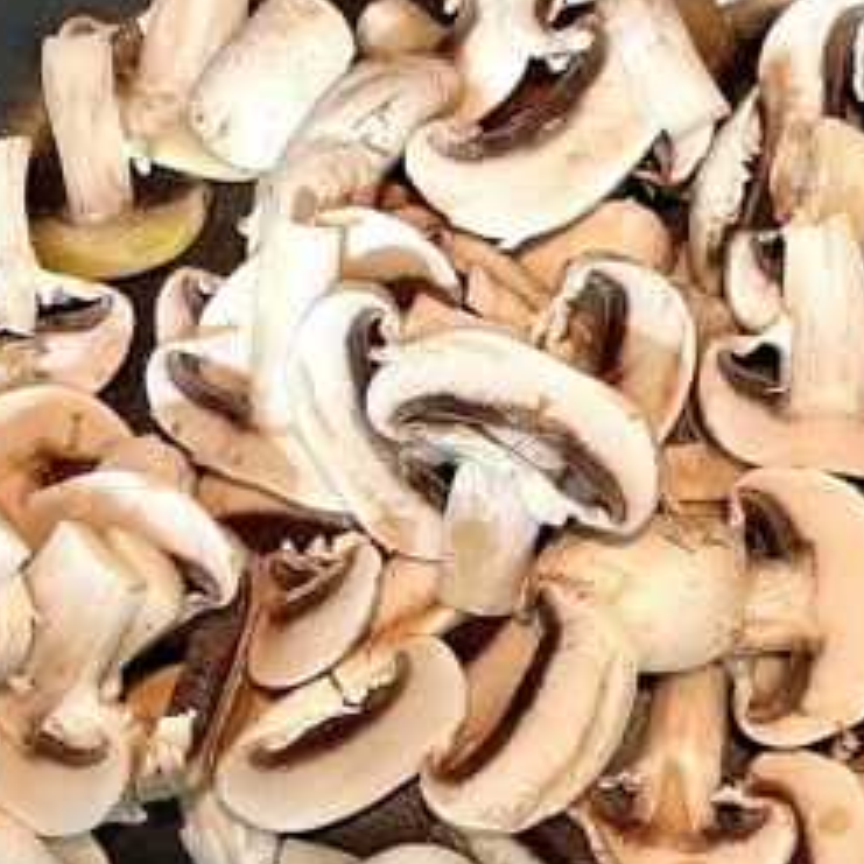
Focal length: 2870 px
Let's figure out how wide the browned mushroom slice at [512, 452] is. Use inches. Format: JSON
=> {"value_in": 1.9}
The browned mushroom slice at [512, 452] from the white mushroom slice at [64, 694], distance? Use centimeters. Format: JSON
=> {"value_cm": 8.2}
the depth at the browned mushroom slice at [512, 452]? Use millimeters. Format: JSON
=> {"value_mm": 459}
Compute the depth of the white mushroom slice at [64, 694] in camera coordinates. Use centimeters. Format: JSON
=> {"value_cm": 46.1}
